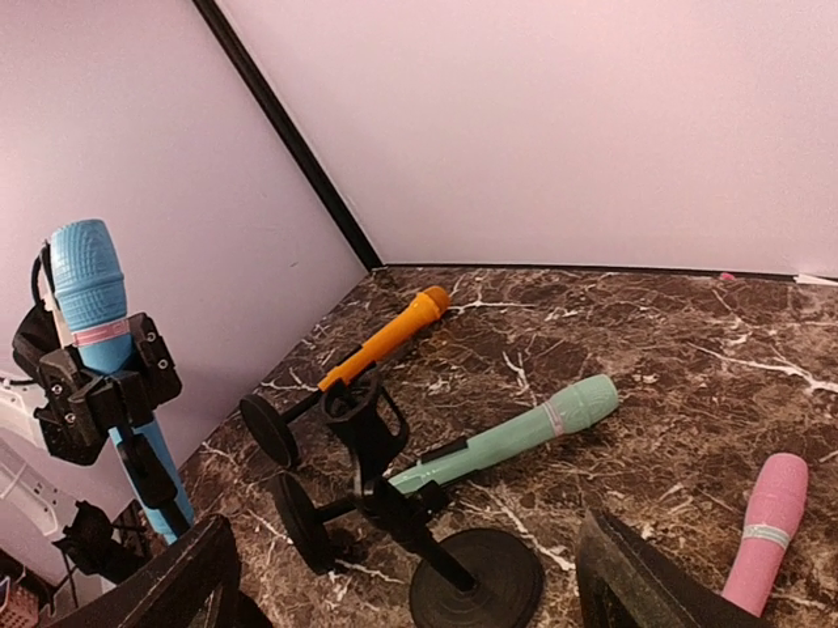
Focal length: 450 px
**Question:** Estimate the distance from the camera to the teal microphone located at (585, 402). Say it as you would aloud.
**Answer:** thirty-eight centimetres

**Question:** What's the fingertip-to-target distance if the target is the mic located at (778, 497)? Say it as you would aloud.
**Answer:** twenty-nine centimetres

